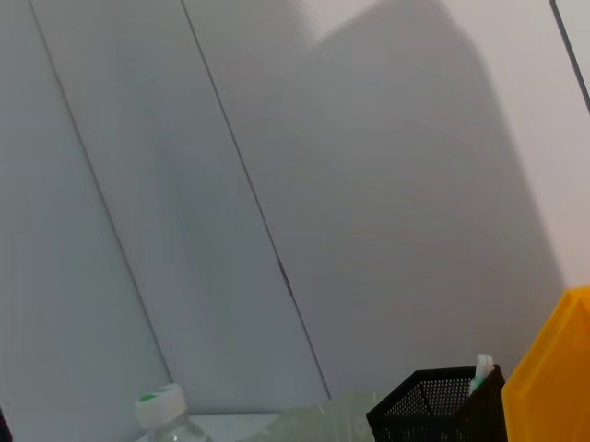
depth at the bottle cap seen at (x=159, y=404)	14.1in
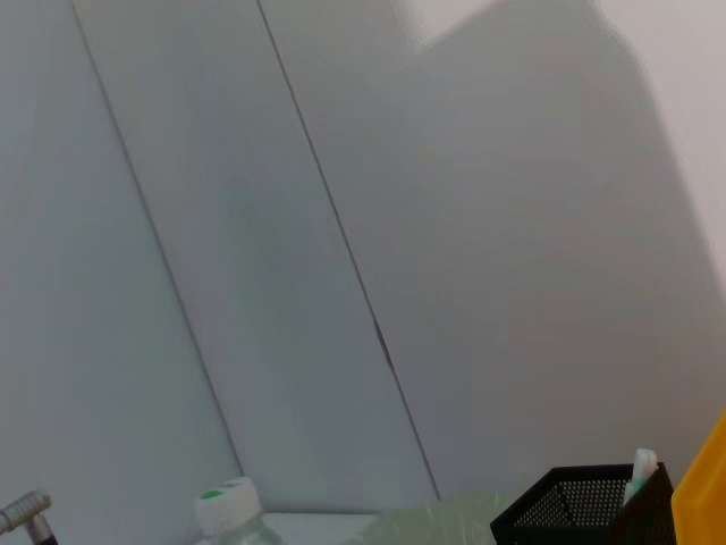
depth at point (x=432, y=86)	22.9in
